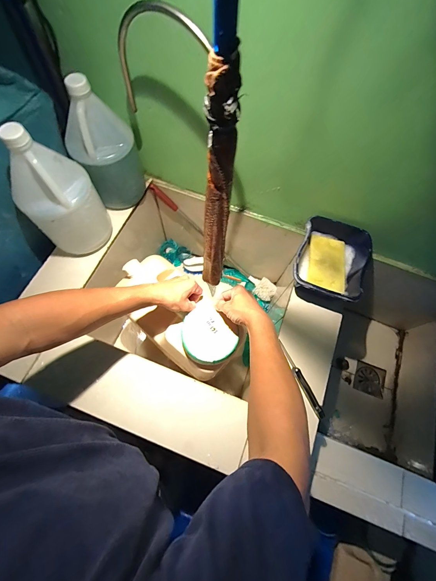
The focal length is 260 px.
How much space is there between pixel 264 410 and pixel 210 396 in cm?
26.7

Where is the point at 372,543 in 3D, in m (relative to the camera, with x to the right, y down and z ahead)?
(0.489, 0.796, 0.832)

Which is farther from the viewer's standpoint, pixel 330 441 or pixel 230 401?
pixel 330 441

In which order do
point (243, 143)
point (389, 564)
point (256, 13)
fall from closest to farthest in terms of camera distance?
point (256, 13), point (243, 143), point (389, 564)

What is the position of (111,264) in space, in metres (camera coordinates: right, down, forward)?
(-0.458, -0.114, 1.126)

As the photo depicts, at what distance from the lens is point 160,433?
0.548m

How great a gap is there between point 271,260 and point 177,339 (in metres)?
0.620

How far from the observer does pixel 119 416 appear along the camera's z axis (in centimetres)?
55.4

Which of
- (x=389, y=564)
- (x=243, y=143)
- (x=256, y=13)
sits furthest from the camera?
(x=389, y=564)

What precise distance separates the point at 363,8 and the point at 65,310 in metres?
0.597

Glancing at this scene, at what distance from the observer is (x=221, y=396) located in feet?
1.880

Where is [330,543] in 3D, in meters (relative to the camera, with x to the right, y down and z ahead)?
(0.365, 0.818, 0.854)

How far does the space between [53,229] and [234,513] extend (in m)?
0.604

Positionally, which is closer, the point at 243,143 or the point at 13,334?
the point at 13,334

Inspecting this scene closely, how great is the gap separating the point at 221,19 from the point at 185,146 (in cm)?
54.6

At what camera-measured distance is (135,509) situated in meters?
0.242

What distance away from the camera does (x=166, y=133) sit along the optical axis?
25.99 inches

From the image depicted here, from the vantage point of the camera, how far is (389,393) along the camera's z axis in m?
0.942

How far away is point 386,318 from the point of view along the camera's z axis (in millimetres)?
987

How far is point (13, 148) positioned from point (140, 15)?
0.291 m

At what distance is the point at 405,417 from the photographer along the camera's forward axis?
34.85 inches

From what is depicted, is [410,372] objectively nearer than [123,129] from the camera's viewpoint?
No

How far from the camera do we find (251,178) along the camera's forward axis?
0.630 meters
